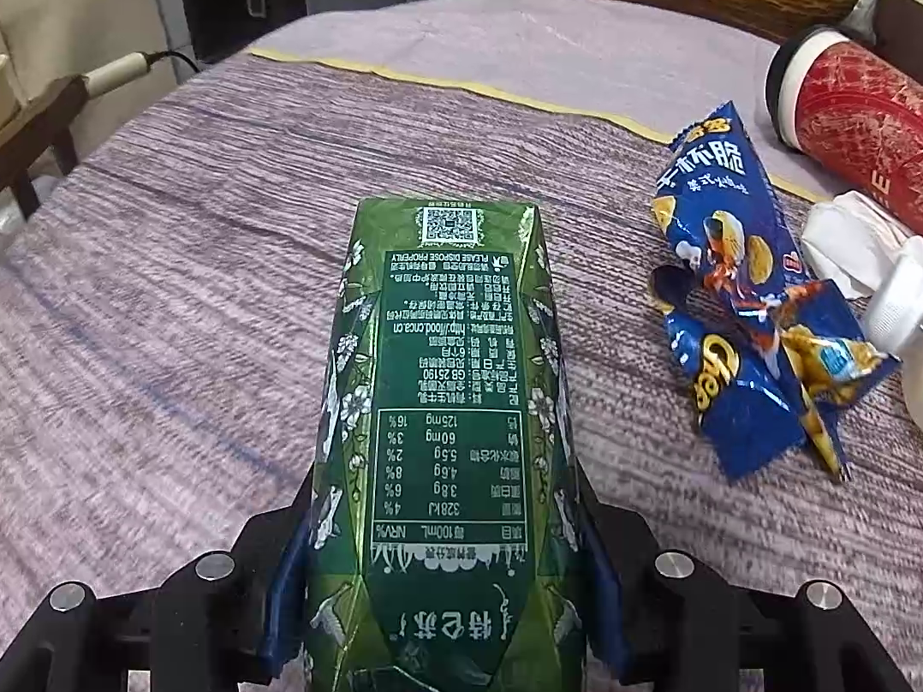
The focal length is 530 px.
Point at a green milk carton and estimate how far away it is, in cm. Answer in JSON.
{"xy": [446, 644], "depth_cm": 6.8}
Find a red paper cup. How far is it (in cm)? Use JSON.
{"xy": [841, 103], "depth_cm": 20.0}
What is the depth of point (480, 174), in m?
0.240
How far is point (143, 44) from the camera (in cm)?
74.3
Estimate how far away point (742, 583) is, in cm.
12.1
